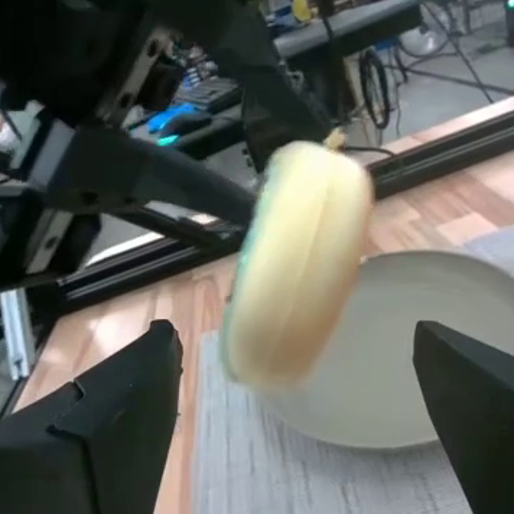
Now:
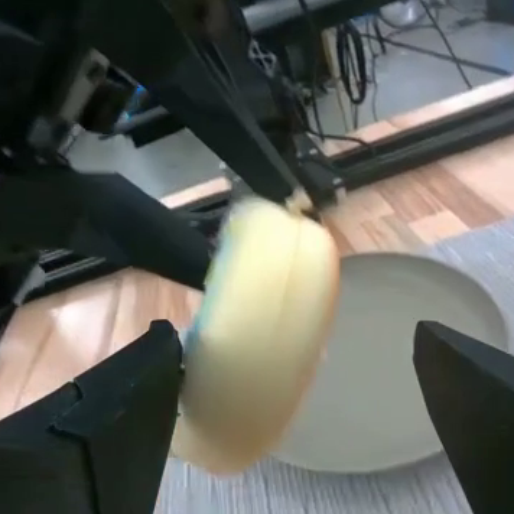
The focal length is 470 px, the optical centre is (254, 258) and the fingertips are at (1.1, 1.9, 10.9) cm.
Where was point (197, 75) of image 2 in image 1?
[247, 35]
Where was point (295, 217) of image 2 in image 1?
[331, 151]
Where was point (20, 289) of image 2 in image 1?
[83, 261]
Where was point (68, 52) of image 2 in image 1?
[135, 27]
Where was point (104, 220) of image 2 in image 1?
[166, 169]
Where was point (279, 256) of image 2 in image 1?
[316, 186]
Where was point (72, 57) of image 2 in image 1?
[138, 32]
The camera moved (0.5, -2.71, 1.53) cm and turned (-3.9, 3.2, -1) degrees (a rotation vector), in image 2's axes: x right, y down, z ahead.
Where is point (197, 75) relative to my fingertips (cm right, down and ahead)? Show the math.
Same point in image 1: (247, 35)
Lens distortion: small
Corrected for the turn = (247, 35) rotated by (3.9, -3.2, 1) degrees = (224, -6)
Parallax in y = -6 - 75 = -81 px
Pixels from centre = -6 - 258 = -264 px
Depth = (focal length × move down - pixels from centre × move ahead) / parallax = (470 × (-2.71) - (-264) × 1.53) / (-81) = (-1273.7 - (-403.92)) / (-81) = -869.78 / (-81) = 10.7 cm
Right of the camera = (x - centre x) × depth / focal length = (197 - 254) × 10.7 / 470 = -1.3 cm
Down from the camera = (y - centre y) × depth / focal length = (75 - 258) × 10.7 / 470 = -4.2 cm
From the fingertips = (right, down, depth) - fingertips = (-1.3, -4.2, 10.7) - (1.1, 1.9, 10.9) = (-2.4, -6.1, -0.2) cm
Between the fingers? no
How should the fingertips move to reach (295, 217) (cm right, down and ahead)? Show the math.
Same point in image 1: (331, 151)
Lens distortion: small
Corrected for the turn = (331, 151) rotated by (3.9, -3.2, 1) degrees = (308, 119)
Parallax in y = 119 - 217 = -98 px
Pixels from centre = 119 - 258 = -139 px
Depth = (focal length × move down - pixels from centre × move ahead) / parallax = (470 × (-2.71) - (-139) × 1.53) / (-98) = (-1273.7 - (-212.67)) / (-98) = -1061.03 / (-98) = 10.8 cm
Right of the camera = (x - centre x) × depth / focal length = (295 - 254) × 10.8 / 470 = 0.9 cm
Down from the camera = (y - centre y) × depth / focal length = (217 - 258) × 10.8 / 470 = -0.9 cm
From the fingertips = (right, down, depth) - fingertips = (0.9, -0.9, 10.8) - (1.1, 1.9, 10.9) = (-0.2, -2.8, -0.1) cm
Between the fingers? no
